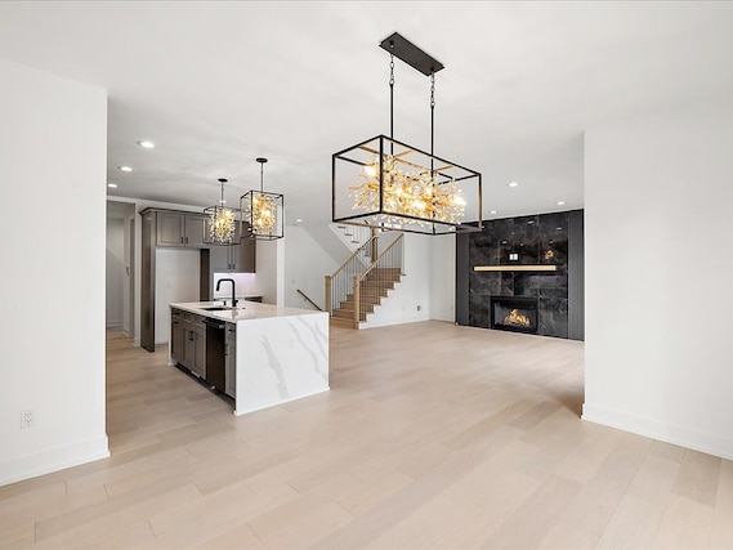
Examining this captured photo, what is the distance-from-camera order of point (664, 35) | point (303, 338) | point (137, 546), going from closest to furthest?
point (137, 546), point (664, 35), point (303, 338)

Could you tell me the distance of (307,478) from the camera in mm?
2488

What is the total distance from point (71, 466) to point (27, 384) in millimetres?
658

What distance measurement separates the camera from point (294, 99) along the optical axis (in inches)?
117

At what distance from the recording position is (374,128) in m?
3.55

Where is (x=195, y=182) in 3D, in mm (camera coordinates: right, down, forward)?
(-2527, -1367, 5463)

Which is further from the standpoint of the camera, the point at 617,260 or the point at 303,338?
the point at 303,338

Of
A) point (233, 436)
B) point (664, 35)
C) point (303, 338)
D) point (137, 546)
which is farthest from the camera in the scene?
point (303, 338)

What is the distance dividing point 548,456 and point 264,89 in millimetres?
3485

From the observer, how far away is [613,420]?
3414 millimetres

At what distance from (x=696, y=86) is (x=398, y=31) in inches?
92.2

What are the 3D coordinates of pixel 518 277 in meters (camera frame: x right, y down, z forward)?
(3.52, 0.06, 8.73)

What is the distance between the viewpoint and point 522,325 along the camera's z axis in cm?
868

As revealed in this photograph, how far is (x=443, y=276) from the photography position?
35.1 ft

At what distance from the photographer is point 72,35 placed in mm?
2150

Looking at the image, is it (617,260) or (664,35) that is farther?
(617,260)

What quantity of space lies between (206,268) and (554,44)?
673 centimetres

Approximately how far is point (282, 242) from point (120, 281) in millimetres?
4687

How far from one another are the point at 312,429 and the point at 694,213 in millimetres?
3638

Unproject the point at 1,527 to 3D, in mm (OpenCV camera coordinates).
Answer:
(-1959, 1356, 1976)

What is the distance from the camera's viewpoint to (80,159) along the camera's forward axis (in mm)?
2671

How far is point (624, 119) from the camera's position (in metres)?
3.36

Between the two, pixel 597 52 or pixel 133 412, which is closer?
pixel 597 52
